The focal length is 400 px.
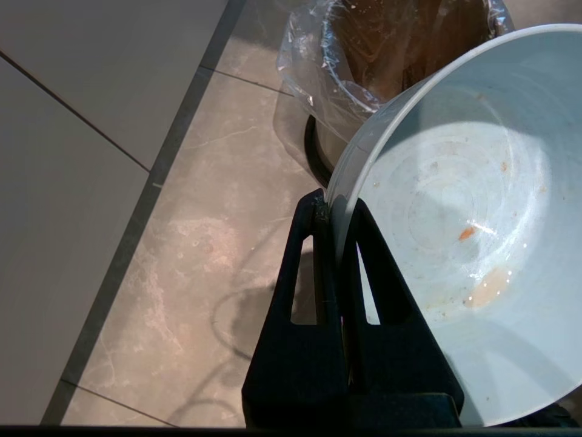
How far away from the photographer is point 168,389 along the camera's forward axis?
2.152 ft

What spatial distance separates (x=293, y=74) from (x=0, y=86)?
308mm

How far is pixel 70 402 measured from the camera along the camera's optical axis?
0.66 m

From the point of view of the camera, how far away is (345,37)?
484 millimetres

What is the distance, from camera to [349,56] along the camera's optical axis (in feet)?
1.67

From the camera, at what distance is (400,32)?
0.52 metres

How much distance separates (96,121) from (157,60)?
0.14 m

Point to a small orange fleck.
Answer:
(465, 232)

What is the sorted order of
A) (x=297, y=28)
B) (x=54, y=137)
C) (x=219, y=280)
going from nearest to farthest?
1. (x=54, y=137)
2. (x=297, y=28)
3. (x=219, y=280)

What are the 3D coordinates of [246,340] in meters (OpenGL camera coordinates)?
(-0.076, -0.208, -0.667)

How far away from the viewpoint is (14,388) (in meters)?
0.47

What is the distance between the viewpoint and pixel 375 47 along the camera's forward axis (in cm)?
53.7

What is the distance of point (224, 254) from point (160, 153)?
0.23 meters

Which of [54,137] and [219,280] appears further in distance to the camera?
[219,280]

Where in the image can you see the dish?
(509, 212)

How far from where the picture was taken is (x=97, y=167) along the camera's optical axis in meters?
0.48

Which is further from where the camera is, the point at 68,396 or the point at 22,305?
the point at 68,396

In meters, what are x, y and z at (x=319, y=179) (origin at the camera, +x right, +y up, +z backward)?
(0.052, 0.071, -0.719)

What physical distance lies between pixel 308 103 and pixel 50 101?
28.1cm
